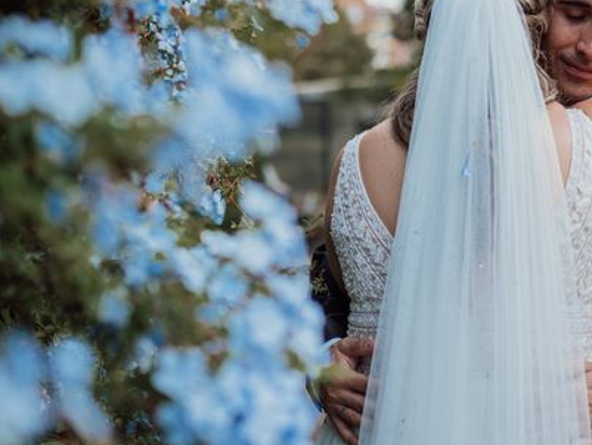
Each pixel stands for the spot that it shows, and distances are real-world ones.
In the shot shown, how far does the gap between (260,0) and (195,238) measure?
0.32 metres

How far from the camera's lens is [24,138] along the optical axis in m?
0.76

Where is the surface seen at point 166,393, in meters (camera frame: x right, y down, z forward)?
(-0.14, 0.18, 0.92)

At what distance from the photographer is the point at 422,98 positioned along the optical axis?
1.72 meters

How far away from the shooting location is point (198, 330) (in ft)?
2.74

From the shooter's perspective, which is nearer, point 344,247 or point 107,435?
point 107,435

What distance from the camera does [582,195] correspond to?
168cm

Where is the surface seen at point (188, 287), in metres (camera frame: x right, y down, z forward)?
(-0.11, 0.06, 0.86)

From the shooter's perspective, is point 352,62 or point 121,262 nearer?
point 121,262

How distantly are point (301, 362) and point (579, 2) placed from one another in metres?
1.47

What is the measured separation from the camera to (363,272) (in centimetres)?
189

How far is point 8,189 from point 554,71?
5.46 feet

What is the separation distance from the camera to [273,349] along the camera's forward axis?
84 centimetres

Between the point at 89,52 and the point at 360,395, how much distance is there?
1255 millimetres

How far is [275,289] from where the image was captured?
0.89m

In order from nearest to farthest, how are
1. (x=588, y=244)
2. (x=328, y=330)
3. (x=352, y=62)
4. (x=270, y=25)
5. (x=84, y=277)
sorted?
(x=84, y=277)
(x=270, y=25)
(x=588, y=244)
(x=328, y=330)
(x=352, y=62)

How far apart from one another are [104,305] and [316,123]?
48.3 ft

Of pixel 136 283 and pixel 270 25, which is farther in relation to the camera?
pixel 270 25

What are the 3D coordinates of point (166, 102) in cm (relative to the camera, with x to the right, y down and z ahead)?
(-16, -15, 106)

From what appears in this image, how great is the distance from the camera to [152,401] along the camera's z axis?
97cm

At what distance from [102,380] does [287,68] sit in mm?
419

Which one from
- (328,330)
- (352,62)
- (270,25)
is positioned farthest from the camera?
(352,62)

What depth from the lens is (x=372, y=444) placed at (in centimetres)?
174
